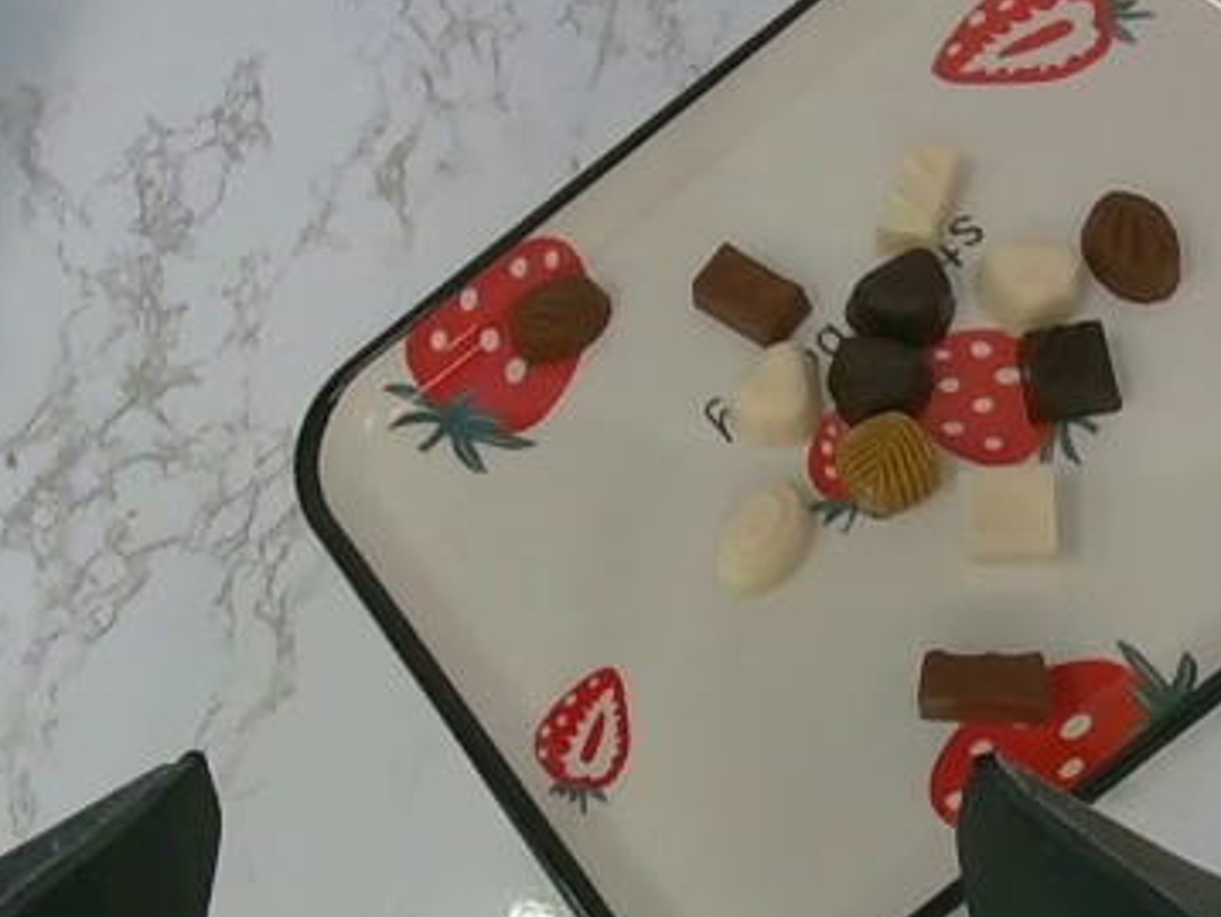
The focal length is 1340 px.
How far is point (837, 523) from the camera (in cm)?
41.2
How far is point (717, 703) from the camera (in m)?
0.405
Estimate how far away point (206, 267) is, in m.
0.516
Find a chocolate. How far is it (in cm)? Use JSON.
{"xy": [745, 294], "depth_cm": 43.0}
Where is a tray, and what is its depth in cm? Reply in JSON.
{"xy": [745, 833], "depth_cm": 39.1}
